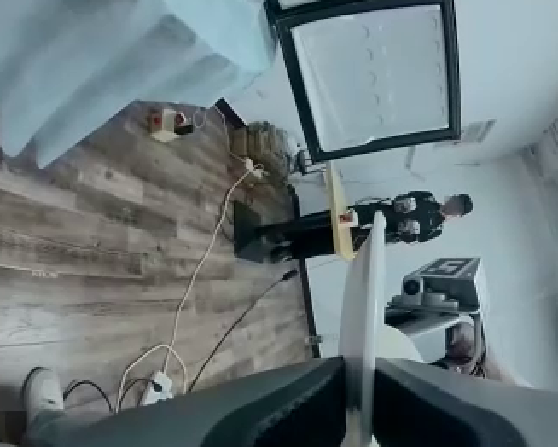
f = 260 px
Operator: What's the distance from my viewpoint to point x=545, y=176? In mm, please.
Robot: 1788
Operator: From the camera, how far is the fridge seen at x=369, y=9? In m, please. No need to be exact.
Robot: 0.47
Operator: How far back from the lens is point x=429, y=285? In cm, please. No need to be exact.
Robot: 26
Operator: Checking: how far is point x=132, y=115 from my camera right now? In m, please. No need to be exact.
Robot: 1.05
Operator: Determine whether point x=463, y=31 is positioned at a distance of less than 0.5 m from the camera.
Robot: nope
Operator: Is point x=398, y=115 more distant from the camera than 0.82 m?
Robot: nope
